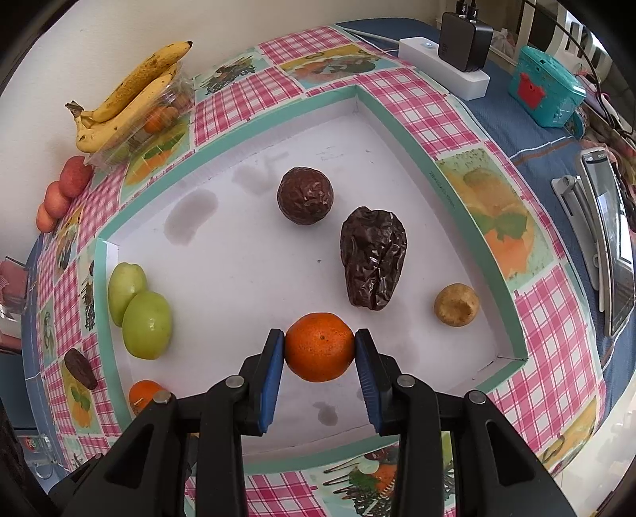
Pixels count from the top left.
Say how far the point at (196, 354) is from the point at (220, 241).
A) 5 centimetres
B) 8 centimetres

B) 8 centimetres

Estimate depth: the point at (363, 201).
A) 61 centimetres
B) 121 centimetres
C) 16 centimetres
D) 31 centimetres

C) 16 centimetres

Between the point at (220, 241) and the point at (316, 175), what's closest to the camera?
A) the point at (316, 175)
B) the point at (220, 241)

A) the point at (316, 175)

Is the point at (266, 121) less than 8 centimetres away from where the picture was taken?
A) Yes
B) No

B) No

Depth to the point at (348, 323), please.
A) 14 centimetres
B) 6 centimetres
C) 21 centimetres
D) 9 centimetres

A) 14 centimetres

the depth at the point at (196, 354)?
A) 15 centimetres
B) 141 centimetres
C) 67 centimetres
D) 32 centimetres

A) 15 centimetres

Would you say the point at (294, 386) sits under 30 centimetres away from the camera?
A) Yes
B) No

A) Yes

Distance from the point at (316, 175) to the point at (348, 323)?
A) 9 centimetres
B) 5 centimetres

A) 9 centimetres

